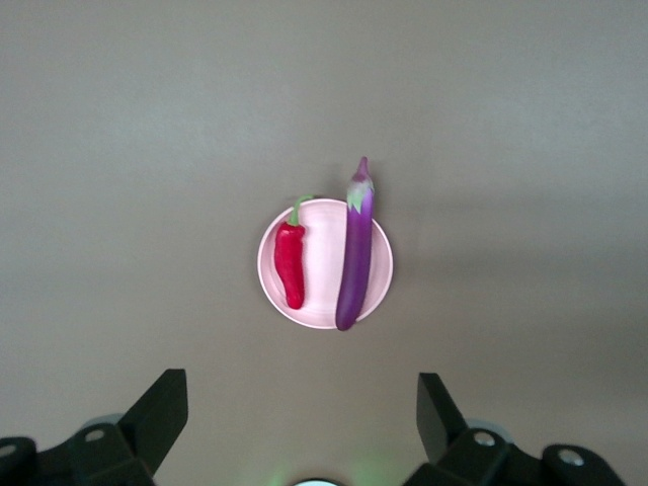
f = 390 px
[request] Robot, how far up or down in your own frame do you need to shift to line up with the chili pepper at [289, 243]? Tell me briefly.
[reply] 1.3 in up.
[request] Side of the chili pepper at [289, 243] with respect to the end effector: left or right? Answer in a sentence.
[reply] I'm going with left.
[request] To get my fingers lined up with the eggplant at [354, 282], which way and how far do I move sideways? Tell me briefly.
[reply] 1.9 in right or so.
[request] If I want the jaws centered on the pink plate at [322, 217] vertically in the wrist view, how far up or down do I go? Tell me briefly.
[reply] 2.7 in up in the tool frame.
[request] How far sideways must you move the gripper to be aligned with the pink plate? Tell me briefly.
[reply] 0.1 in right, approximately.
